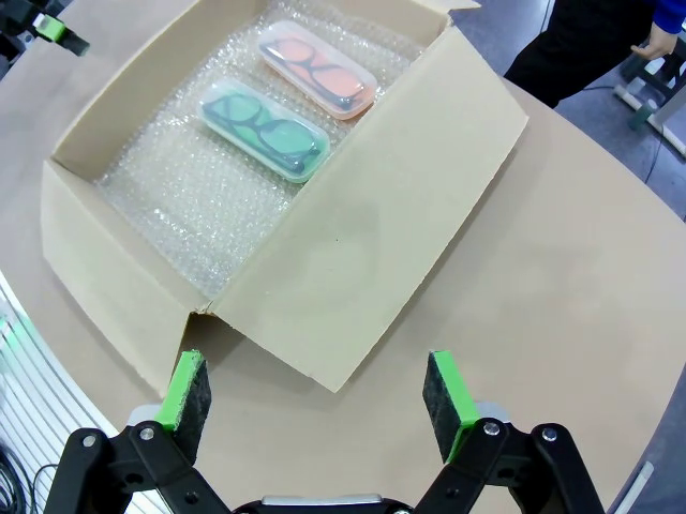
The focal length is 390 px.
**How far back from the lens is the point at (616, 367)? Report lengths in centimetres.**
Around 33.4cm.

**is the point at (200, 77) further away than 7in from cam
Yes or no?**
Yes.

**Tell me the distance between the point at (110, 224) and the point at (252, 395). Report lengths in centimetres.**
Around 20.7cm.

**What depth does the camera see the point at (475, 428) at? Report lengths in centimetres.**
Around 9.3cm.

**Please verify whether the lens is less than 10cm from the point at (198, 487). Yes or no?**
Yes.

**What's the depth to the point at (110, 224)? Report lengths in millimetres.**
Around 300mm.

